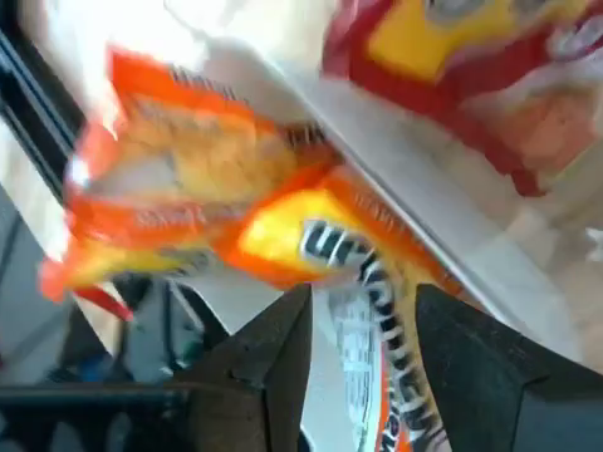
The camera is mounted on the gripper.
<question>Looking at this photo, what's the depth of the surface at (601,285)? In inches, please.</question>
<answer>From where the picture was taken, the surface at (601,285) is about 6.6 inches away.</answer>
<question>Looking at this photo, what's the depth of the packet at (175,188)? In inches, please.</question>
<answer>From where the picture was taken, the packet at (175,188) is about 6.5 inches away.</answer>
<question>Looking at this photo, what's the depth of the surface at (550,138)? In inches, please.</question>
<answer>From where the picture was taken, the surface at (550,138) is about 5.7 inches away.</answer>
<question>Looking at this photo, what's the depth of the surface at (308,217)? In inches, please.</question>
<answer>From where the picture was taken, the surface at (308,217) is about 5.4 inches away.</answer>
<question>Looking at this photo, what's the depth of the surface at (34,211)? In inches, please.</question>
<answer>From where the picture was taken, the surface at (34,211) is about 17.2 inches away.</answer>
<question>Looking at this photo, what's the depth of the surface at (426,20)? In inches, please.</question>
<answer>From where the picture was taken, the surface at (426,20) is about 4.4 inches away.</answer>
